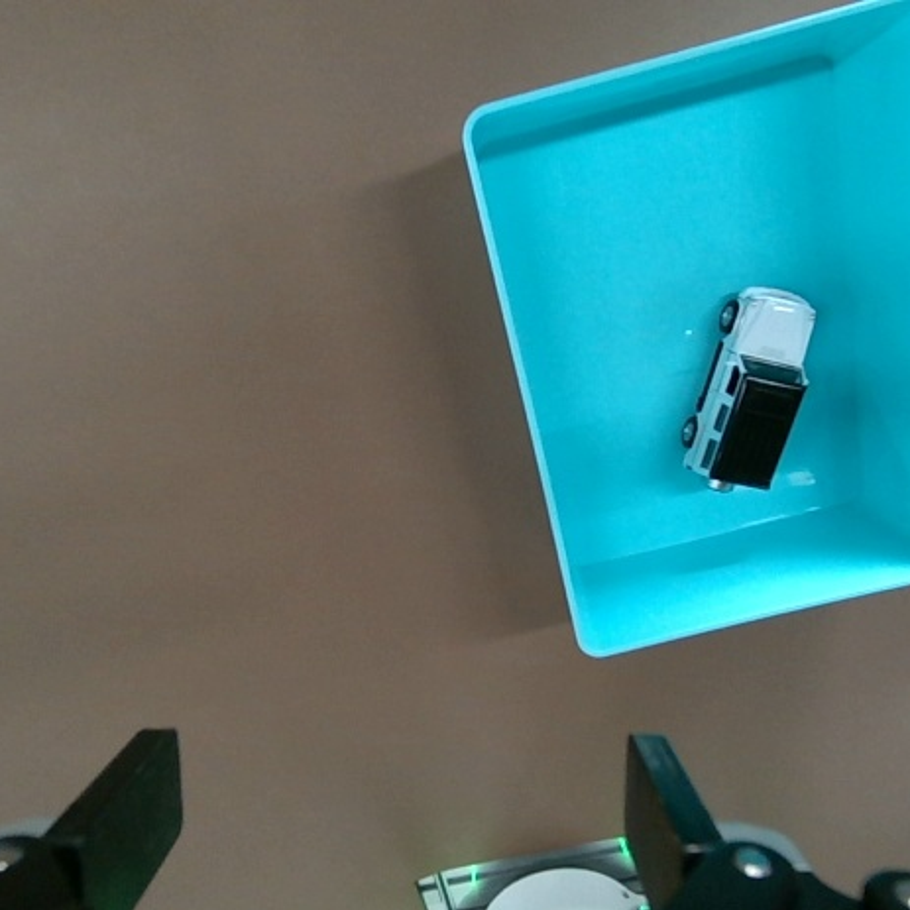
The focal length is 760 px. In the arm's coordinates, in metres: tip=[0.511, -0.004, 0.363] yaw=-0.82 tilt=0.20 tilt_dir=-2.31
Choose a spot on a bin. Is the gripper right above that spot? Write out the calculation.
Bin: pixel (614, 295)
Spot straight below the gripper: (428, 391)
Error right in the picture ~ 0.122 m
Error up in the picture ~ 0.062 m
Picture right, in the arm's axes = (cos(yaw), sin(yaw)) = (cos(-0.82), sin(-0.82)) = (0.682, -0.731)
Picture up, in the arm's axes = (-sin(yaw), cos(yaw)) = (0.731, 0.682)
Move = error right * picture right + error up * picture up = 0.122 * (0.682, -0.731) + 0.062 * (0.731, 0.682) = (0.129, -0.047) m
New position = tip + move = (0.511, -0.004) + (0.129, -0.047) = (0.640, -0.051) m
Distance to move = sqrt(0.129**2 + (-0.047)**2) = 0.137 m
Lined up (within 0.02 m)? 0.137 >= 0.02, so no
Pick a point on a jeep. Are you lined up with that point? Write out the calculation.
Jeep: pixel (747, 390)
Spot straight below the gripper: (428, 391)
Error right in the picture ~ 0.196 m
Error up in the picture ~ 0.010 m
Picture right, in the arm's axes = (cos(yaw), sin(yaw)) = (cos(-0.82), sin(-0.82)) = (0.682, -0.731)
Picture up, in the arm's axes = (-sin(yaw), cos(yaw)) = (0.731, 0.682)
Move = error right * picture right + error up * picture up = 0.196 * (0.682, -0.731) + 0.010 * (0.731, 0.682) = (0.141, -0.136) m
New position = tip + move = (0.511, -0.004) + (0.141, -0.136) = (0.652, -0.140) m
Distance to move = sqrt(0.141**2 + (-0.136)**2) = 0.196 m
Lined up (within 0.02 m)? 0.196 >= 0.02, so no
